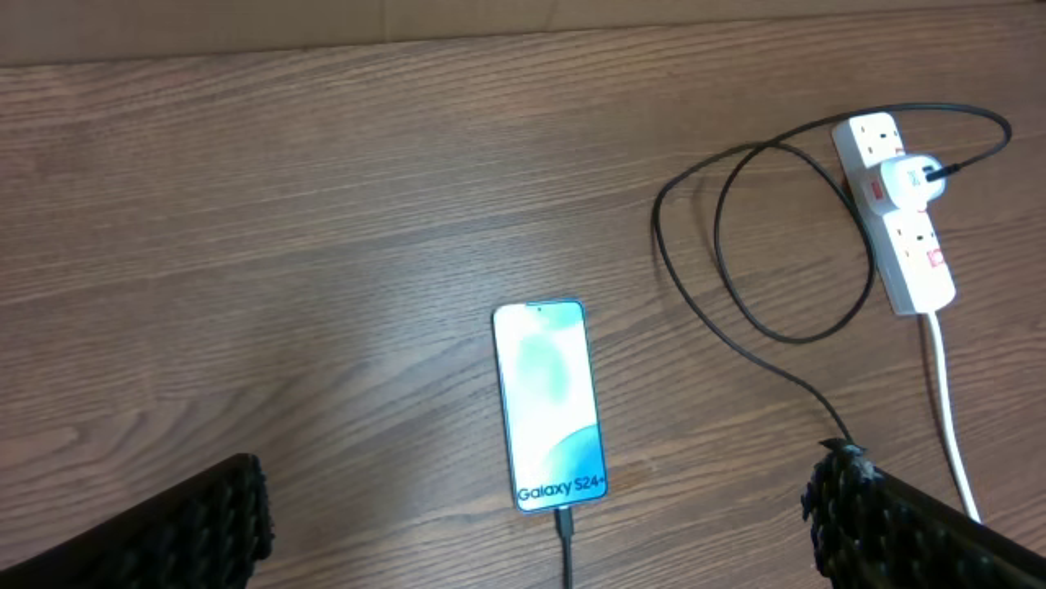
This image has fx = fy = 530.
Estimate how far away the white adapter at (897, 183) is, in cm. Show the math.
Real span ≈ 20.2 cm
Endpoints: (874, 114), (939, 308)
Span in the image = √((939 - 874)² + (308 - 114)²) = 205 px
Depth = focal length · real span / span in the image = 530 · 20.2 / 205 = 52.2 cm
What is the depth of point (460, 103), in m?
0.450
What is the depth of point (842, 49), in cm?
57.4
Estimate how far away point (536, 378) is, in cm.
41.9
